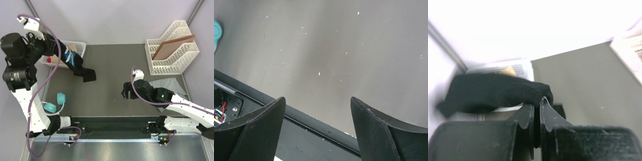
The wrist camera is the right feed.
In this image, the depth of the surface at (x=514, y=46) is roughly 71.8 cm.
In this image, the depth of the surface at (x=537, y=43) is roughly 73.8 cm.
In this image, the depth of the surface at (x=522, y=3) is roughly 54.2 cm.
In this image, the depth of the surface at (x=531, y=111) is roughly 9.4 cm.
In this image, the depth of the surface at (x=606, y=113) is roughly 63.3 cm.
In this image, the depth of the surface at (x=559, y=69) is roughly 78.9 cm.
